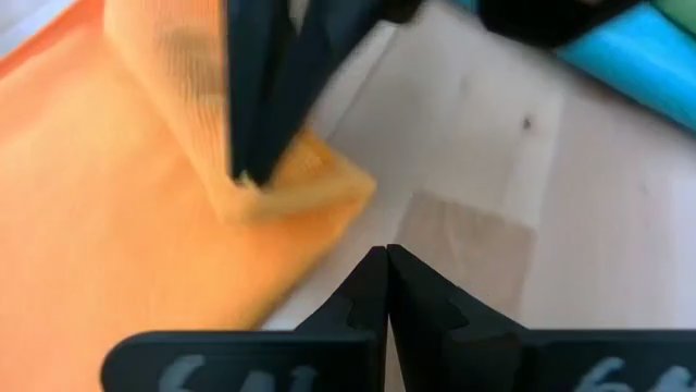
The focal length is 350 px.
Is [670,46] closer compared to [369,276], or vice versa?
[369,276]

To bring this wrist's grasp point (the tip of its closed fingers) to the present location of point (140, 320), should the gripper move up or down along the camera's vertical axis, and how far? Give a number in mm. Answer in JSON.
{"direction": "down", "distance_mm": 22}

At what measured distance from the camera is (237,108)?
0.297 feet

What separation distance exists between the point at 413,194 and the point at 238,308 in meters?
0.08

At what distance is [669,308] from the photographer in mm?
112

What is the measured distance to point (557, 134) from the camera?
0.15 meters

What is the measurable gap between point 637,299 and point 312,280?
0.353 ft

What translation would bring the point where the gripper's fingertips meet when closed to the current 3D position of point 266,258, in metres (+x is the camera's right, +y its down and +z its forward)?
(-0.041, 0.002, 0.018)

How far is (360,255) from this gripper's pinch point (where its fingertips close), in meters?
0.02

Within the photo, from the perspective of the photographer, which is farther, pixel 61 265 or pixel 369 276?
pixel 61 265

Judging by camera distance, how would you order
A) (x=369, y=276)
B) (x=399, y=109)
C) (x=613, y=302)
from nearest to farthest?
(x=369, y=276)
(x=613, y=302)
(x=399, y=109)

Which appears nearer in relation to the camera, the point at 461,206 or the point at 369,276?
the point at 369,276

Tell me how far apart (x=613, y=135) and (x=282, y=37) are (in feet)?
0.47

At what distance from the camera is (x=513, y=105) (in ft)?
0.52

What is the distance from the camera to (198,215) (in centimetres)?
13.9

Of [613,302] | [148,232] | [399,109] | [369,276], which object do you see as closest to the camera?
[369,276]

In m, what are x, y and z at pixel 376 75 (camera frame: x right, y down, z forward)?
(0.013, -0.061, 0.174)

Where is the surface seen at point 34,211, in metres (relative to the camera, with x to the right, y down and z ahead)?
(-0.129, 0.005, 0.142)

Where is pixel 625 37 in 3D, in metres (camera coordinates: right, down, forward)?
(0.121, -0.072, 0.154)

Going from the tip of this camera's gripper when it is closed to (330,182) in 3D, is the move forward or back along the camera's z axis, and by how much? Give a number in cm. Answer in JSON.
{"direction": "forward", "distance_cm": 2.6}

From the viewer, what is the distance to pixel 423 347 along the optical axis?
0.223 ft

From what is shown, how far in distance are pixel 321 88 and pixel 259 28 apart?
2.0 centimetres

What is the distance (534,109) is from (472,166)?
0.145 ft

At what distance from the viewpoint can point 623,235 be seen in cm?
12.5

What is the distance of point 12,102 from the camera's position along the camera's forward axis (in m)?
0.17

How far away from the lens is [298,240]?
13.1cm

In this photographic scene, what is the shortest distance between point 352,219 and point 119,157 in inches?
4.29
